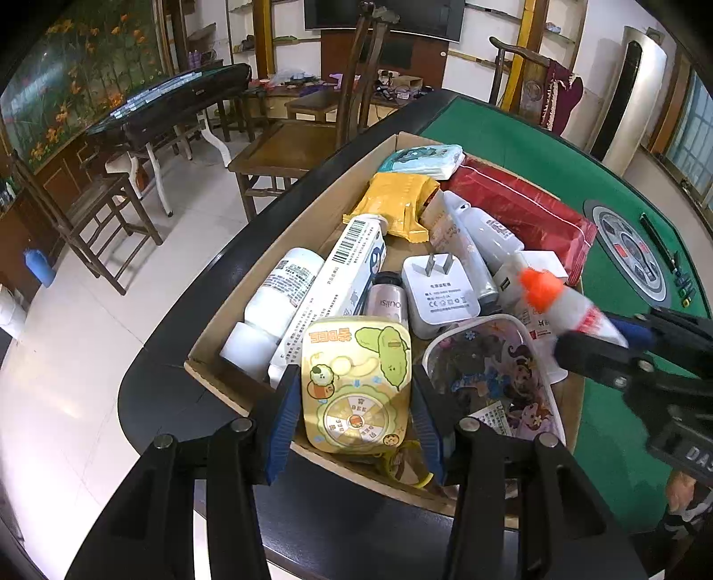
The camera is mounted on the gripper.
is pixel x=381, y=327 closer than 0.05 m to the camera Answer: Nope
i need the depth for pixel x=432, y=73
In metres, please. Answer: About 1.553 m
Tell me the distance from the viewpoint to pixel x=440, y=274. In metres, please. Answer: About 0.164 m
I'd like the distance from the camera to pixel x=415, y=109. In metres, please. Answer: About 0.429 m
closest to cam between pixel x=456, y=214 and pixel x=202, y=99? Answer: Pixel x=456, y=214
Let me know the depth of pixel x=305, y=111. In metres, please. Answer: About 1.221 m
